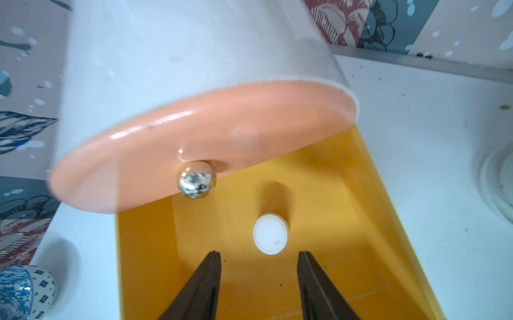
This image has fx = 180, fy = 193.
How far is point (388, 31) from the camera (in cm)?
31.7
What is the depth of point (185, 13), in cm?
8.3
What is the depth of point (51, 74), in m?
0.379
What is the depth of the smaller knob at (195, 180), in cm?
9.9
